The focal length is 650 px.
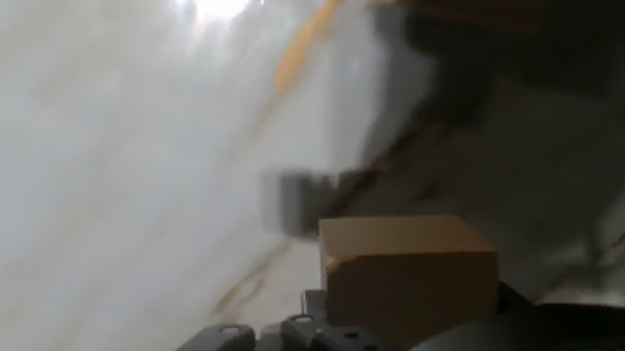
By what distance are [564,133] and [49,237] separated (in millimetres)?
262

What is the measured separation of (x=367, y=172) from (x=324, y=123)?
0.03m

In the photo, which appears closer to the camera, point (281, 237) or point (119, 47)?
point (119, 47)

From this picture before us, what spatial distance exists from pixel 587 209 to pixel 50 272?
0.27 m

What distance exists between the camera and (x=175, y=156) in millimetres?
319

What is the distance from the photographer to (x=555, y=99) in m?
0.32

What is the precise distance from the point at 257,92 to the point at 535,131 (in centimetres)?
13.8

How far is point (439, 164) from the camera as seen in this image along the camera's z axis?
1.069 feet

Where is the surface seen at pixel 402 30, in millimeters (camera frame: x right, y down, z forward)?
(43, -69, 309)

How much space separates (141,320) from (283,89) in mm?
142

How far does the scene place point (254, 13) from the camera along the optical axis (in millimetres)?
304

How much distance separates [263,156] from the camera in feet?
1.05

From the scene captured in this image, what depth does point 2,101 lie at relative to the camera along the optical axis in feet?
1.01

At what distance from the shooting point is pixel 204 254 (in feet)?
1.09

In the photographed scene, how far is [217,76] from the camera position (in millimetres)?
310

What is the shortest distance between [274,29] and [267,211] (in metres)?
0.09

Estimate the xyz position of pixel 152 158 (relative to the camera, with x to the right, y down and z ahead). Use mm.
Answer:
(-79, -9, 318)

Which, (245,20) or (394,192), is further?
(394,192)

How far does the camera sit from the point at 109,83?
308 mm

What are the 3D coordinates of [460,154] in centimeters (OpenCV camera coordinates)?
(7.4, -1.1, 32.5)
